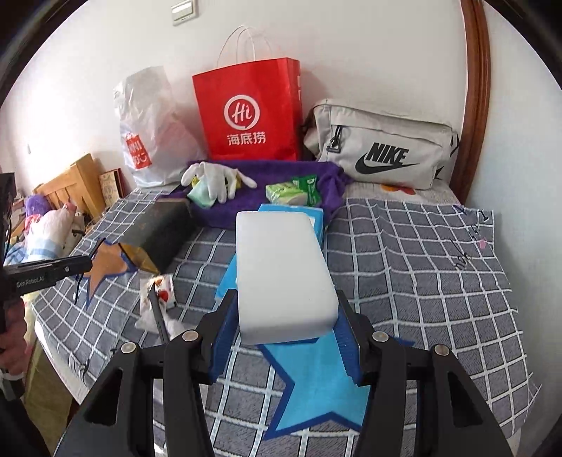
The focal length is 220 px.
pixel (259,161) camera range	47.9 cm
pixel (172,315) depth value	24.0 cm
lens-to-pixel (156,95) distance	34.7 cm
